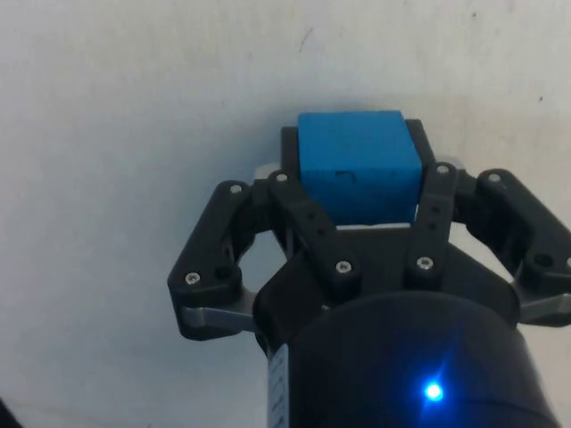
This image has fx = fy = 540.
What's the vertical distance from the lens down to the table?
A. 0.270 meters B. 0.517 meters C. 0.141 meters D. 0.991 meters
A
